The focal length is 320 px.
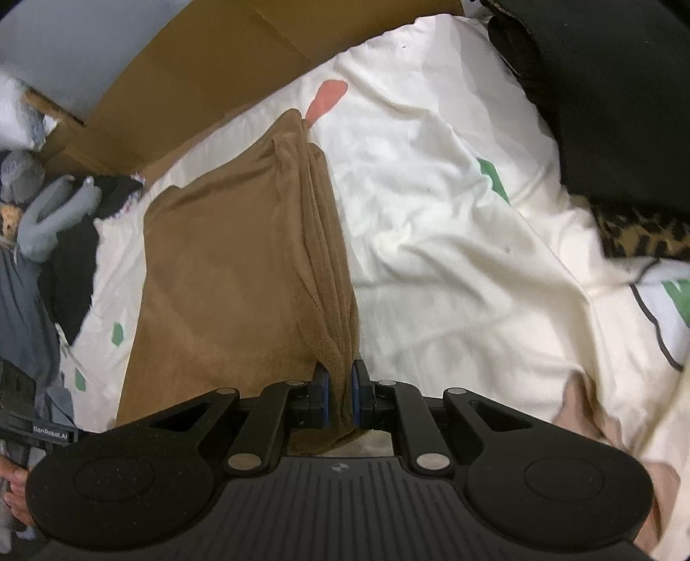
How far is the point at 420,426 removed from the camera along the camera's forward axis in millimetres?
71

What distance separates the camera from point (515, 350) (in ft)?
0.53

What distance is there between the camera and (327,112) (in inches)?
12.71

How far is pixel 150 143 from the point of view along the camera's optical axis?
0.57 meters

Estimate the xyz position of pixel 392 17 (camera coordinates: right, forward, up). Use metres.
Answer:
(0.067, 0.297, 0.353)

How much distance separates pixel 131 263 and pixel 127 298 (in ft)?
0.23

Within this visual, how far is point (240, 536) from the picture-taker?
3.9 cm

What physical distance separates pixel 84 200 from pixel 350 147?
0.64 metres

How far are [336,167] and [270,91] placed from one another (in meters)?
0.29

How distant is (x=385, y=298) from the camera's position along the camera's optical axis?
0.721ft

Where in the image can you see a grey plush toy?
[47, 212]

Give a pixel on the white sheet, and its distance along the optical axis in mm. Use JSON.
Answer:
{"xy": [453, 216], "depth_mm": 211}

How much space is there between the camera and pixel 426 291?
0.677ft

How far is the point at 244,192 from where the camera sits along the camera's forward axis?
23.6 centimetres

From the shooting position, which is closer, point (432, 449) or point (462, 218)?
point (432, 449)

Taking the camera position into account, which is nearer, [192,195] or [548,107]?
[548,107]

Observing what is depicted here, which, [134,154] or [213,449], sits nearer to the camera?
[213,449]

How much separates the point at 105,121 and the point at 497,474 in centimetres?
80.7

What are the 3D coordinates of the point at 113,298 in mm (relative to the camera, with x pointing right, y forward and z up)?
(-399, 463, -12)
